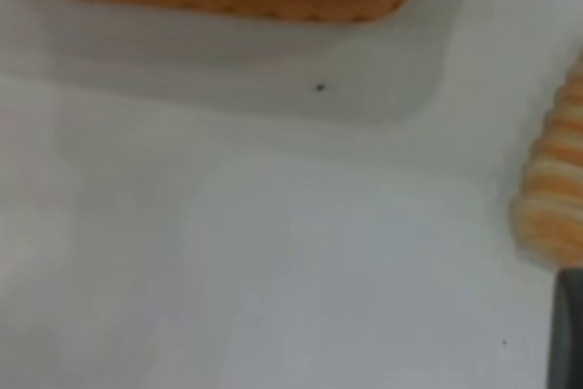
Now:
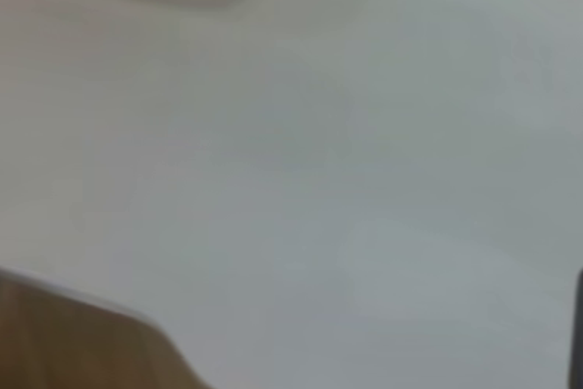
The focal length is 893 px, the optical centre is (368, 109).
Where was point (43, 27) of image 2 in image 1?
[142, 192]
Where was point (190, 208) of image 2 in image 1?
out of view
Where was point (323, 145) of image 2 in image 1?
[419, 375]
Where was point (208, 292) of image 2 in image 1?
out of view
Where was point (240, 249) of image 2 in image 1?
out of view
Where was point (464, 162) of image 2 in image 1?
out of view
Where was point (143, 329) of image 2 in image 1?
out of view
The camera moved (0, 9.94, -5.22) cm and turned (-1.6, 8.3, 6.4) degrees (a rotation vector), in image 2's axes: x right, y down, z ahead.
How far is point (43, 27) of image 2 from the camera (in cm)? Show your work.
Match in image 1: (142, 192)
Lens distortion: small
With the camera's turn undone = (142, 192) rotated by (1.6, -8.3, -6.4) degrees = (9, 204)
Disparity in y = 204 − 27 = 177 px
Pixels from centre = 204 − 109 = 95 px
Depth = (focal length × move down − pixels from centre × move ahead) / disparity = (893 × 9.94 − 95 × (-5.22)) / 177 = (8876.42 − (-495.9)) / 177 = 9372.32 / 177 = 53.0 cm
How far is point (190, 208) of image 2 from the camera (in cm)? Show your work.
Match in image 1: out of view, so can't triangulate
Depth ≈ 47.9 cm
